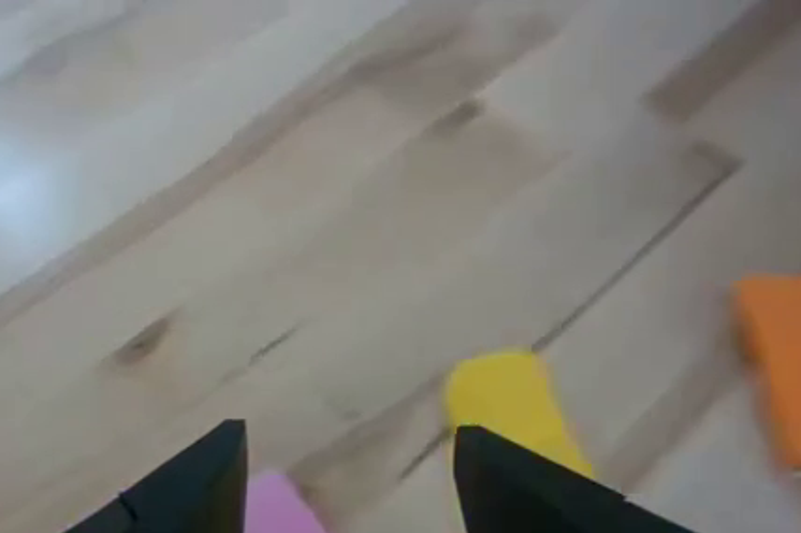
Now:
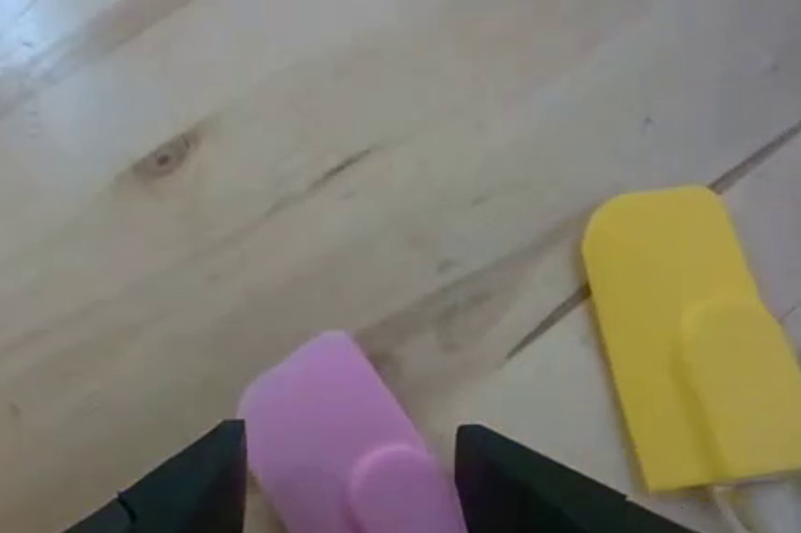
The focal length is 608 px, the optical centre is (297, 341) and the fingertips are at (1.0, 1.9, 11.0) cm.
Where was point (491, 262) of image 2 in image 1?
[381, 411]
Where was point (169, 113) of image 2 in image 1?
[149, 303]
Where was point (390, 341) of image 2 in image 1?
[311, 475]
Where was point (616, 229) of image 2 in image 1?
[469, 380]
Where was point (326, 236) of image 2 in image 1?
[260, 398]
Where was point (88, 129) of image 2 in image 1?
[83, 322]
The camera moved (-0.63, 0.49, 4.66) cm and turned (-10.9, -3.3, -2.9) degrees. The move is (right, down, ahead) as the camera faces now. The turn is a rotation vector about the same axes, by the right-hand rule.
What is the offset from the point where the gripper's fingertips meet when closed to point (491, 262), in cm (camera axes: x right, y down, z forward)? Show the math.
In image 1: (381, 411)
Lens distortion: small
With the camera's turn undone = (381, 411) rotated by (10.9, 3.3, 2.9) degrees = (416, 300)
Disparity in x = 416 − 491 = -75 px
Pixels from centre = 416 − 297 = 119 px
Depth = (focal length × move right − pixels from centre × move ahead) / disparity = (608 × (-0.63) − 119 × 4.66) / (-75) = (-383.04 − 554.54) / (-75) = -937.58 / (-75) = 12.5 cm
Right of the camera = (x − centre x) × depth / focal length = (491 − 297) × 12.5 / 608 = 4.0 cm
Down from the camera = (y − centre y) × depth / focal length = (262 − 341) × 12.5 / 608 = -1.6 cm
From the fingertips = (right, down, depth) − fingertips = (4.0, -1.6, 12.5) − (1.0, 1.9, 11.0) = (3.0, -3.5, 1.5) cm
If I closed now, would that point be between the fingertips? no
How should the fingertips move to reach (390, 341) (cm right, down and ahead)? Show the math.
In image 1: (311, 475)
Lens distortion: small
With the camera's turn undone = (311, 475) rotated by (10.9, 3.3, 2.9) degrees = (342, 359)
Disparity in x = 342 − 390 = -48 px
Pixels from centre = 342 − 297 = 45 px
Depth = (focal length × move right − pixels from centre × move ahead) / disparity = (608 × (-0.63) − 45 × 4.66) / (-48) = (-383.04 − 209.7) / (-48) = -592.74 / (-48) = 12.3 cm
Right of the camera = (x − centre x) × depth / focal length = (390 − 297) × 12.3 / 608 = 1.9 cm
Down from the camera = (y − centre y) × depth / focal length = (341 − 341) × 12.3 / 608 = 0.0 cm
From the fingertips = (right, down, depth) − fingertips = (1.9, 0.0, 12.3) − (1.0, 1.9, 11.0) = (0.9, -1.9, 1.3) cm
If I closed now, would that point be between the fingertips? no
